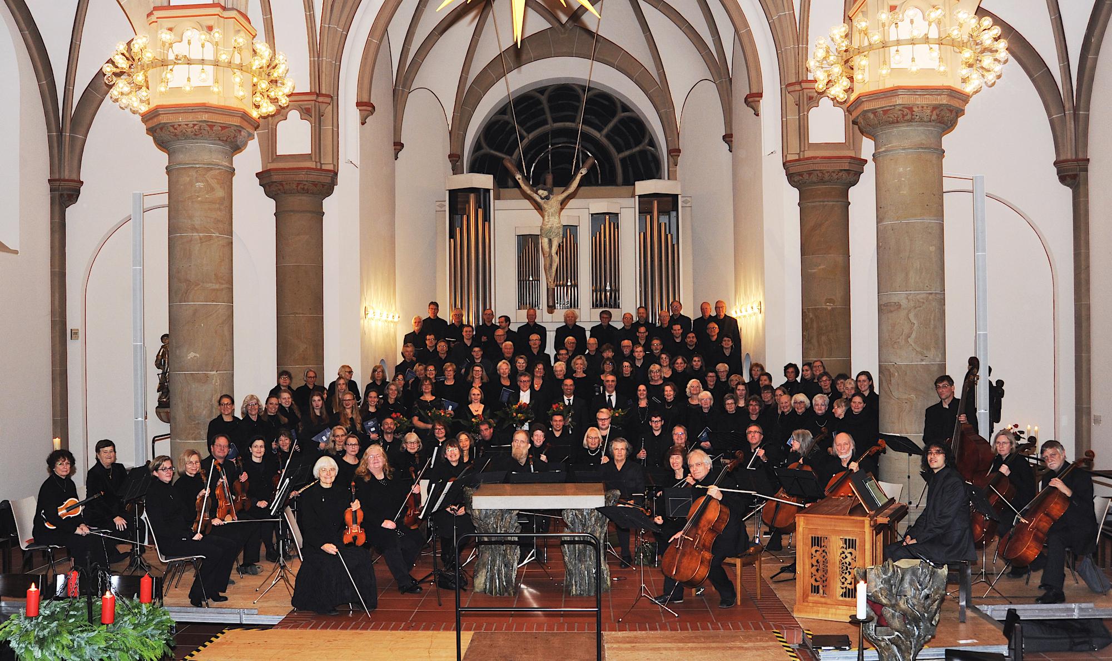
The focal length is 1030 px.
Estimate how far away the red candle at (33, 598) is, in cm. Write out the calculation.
Opposite edges: (34, 583), (32, 617)
Actual size ~ 14.2 cm
Apparent size = sqrt((34 - 32)**2 + (617 - 583)**2) = 34 px
Distance = focal length * actual size / apparent size = 1030 * 14.2 / 34 = 430.2 cm
